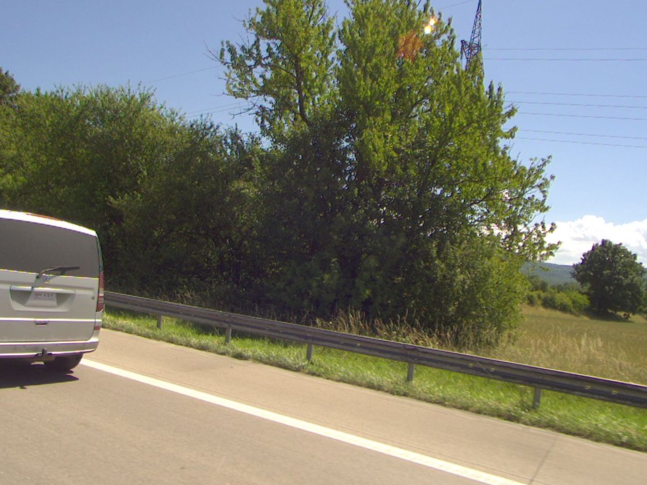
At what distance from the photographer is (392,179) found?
16.3 m

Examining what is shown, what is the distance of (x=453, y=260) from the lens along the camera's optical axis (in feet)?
47.9

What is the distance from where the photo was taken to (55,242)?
475 cm

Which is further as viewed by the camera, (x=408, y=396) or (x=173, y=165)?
(x=173, y=165)

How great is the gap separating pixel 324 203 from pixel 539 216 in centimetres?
666

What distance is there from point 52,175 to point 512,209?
58.6 ft

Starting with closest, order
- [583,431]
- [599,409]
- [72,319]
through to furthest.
[72,319] → [583,431] → [599,409]

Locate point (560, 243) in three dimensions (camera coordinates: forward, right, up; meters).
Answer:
(19.12, 8.25, -0.07)

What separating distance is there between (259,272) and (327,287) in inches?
238

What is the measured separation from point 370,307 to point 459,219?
3.79m

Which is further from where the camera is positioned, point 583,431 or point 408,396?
point 408,396

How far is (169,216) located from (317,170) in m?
6.70

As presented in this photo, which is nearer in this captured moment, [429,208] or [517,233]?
[429,208]

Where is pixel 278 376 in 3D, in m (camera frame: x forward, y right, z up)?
(8.61, -0.74, -2.12)

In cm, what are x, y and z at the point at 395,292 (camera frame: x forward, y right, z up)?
(1542, 208, -138)

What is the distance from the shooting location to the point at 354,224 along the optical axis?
15.5 meters

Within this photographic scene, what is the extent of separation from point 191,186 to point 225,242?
2.46 m

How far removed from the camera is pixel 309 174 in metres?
16.1

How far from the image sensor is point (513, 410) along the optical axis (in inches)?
302

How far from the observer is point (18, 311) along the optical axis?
4582 millimetres

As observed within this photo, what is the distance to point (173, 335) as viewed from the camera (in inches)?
444

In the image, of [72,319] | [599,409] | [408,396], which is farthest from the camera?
[599,409]

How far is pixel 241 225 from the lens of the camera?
67.4 ft
